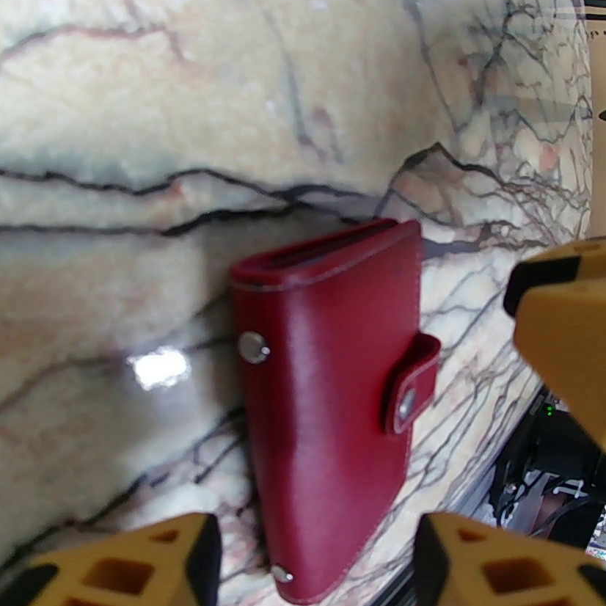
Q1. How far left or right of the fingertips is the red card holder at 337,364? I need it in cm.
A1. 1.1 cm right.

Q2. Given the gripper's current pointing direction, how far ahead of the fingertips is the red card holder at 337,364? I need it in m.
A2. 0.031 m.

